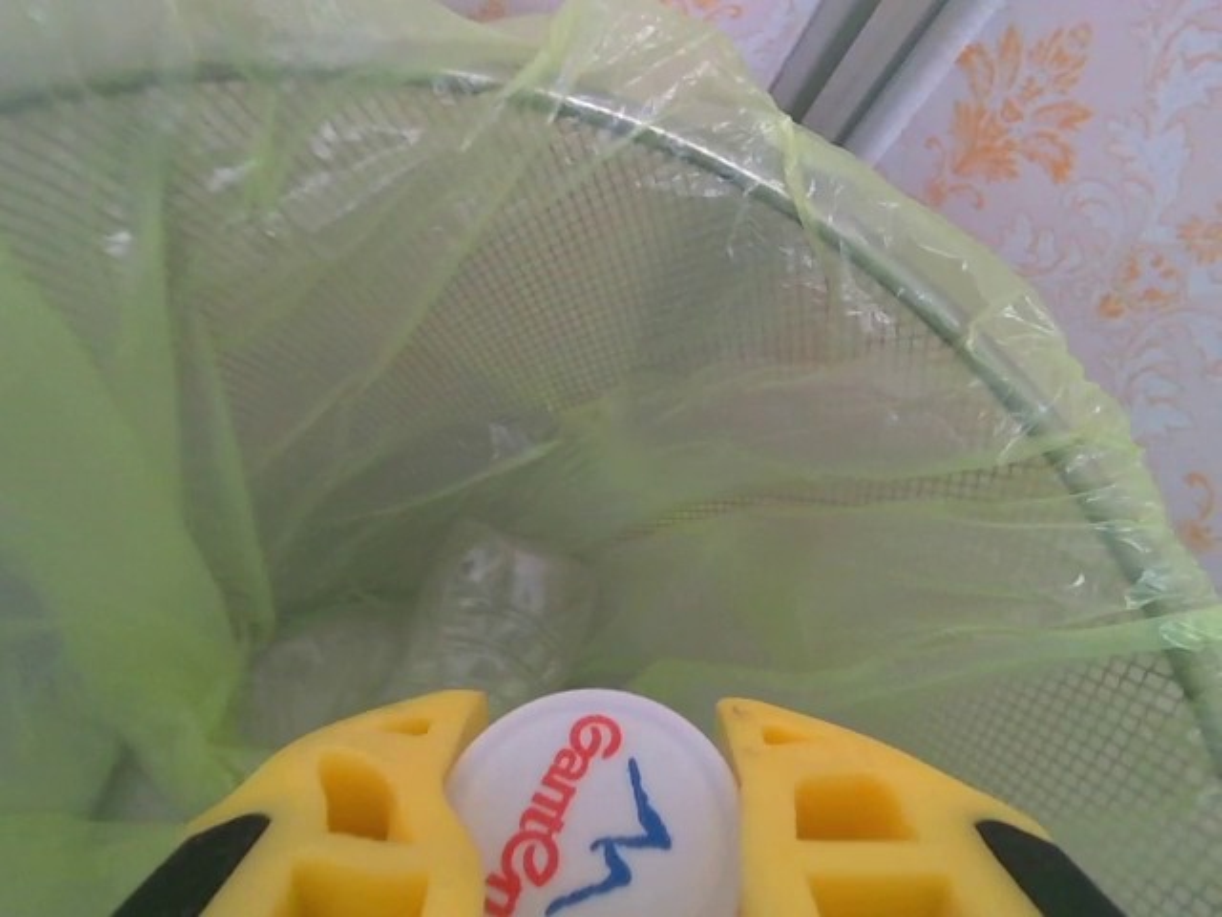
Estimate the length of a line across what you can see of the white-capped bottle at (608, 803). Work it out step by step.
True size: about 2.7 cm
Edge pixels: (451, 803), (737, 803)
Size in pixels = 737 - 451 = 286 px
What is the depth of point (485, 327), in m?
0.192
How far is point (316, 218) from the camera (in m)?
0.146
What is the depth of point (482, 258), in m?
0.172
